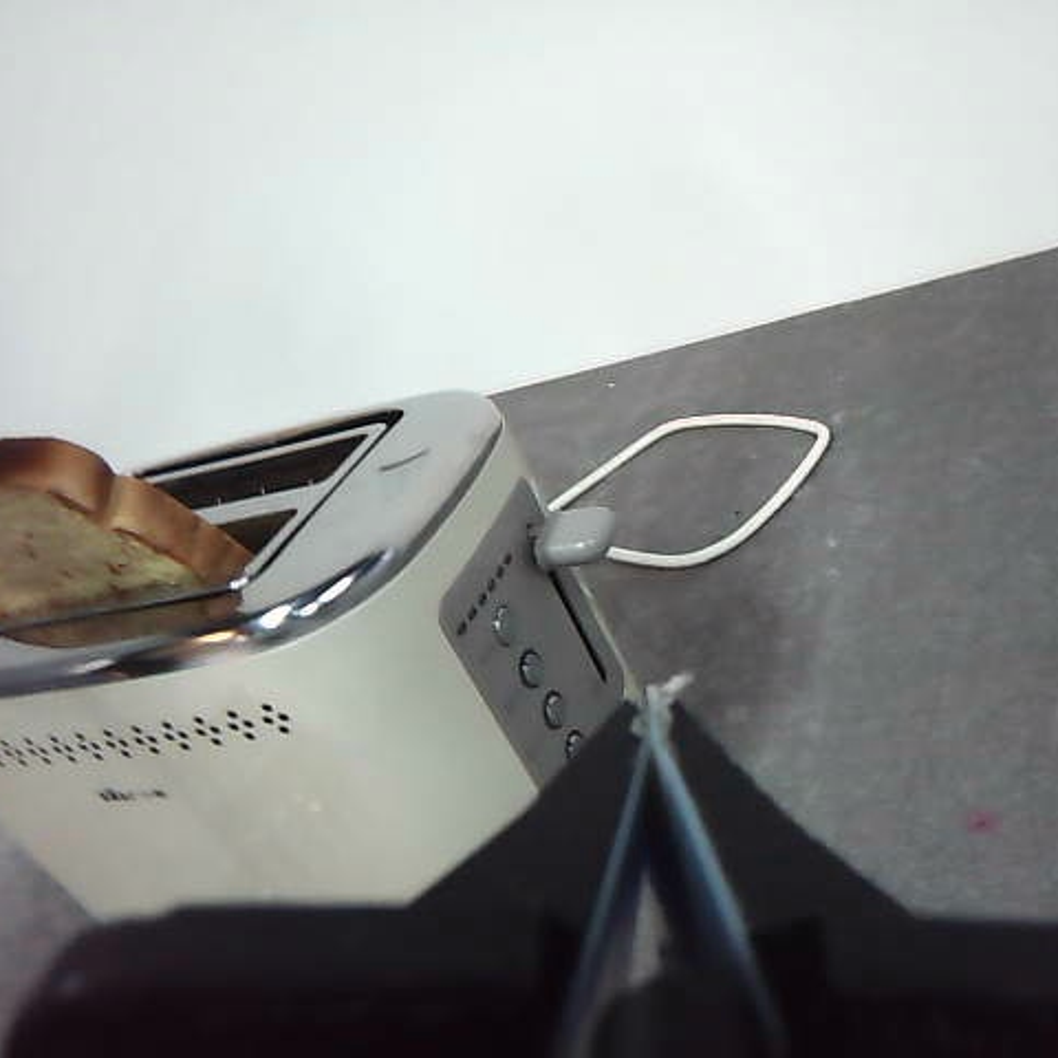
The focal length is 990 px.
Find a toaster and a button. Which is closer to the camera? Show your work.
Toaster: at (320, 726), depth: about 30.6 cm
Button: at (530, 666), depth: about 35.5 cm
Depths: 30.6 < 35.5
Answer: toaster
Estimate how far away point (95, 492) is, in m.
0.31
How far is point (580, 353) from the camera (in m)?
0.87
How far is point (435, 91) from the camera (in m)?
0.76
